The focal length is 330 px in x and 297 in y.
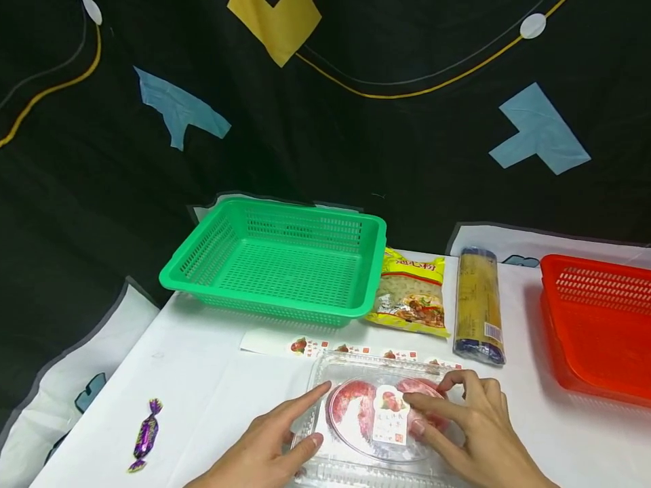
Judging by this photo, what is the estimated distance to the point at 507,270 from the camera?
26.44 inches

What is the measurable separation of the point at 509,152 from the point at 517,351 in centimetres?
37.1

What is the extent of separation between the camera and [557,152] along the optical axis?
484mm

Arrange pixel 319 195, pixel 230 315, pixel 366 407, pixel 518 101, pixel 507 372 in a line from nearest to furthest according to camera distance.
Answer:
pixel 366 407 < pixel 518 101 < pixel 507 372 < pixel 230 315 < pixel 319 195

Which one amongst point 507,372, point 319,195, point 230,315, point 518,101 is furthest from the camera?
point 319,195

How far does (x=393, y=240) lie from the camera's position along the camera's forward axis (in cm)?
72.2

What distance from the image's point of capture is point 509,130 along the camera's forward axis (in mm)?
483

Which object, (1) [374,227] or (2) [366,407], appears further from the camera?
(1) [374,227]

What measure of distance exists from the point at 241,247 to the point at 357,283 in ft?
0.889

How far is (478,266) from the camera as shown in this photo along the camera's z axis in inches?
25.68

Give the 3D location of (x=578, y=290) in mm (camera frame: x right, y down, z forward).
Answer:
(483, 100, 600)

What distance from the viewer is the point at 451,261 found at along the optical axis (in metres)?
0.711

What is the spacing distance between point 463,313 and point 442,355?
0.093 metres

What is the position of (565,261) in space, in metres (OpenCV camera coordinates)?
(0.427, 0.034, 0.559)

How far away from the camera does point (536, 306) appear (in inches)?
23.80

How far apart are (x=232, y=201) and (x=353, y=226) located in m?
0.253

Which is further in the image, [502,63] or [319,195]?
[319,195]

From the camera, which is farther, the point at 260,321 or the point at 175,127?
the point at 260,321

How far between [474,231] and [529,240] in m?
0.108

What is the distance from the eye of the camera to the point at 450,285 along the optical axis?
0.653 meters

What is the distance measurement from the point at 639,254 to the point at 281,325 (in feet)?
2.259

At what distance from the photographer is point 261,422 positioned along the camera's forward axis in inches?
14.28

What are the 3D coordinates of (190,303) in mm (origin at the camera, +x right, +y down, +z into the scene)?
(-247, 121, 626)
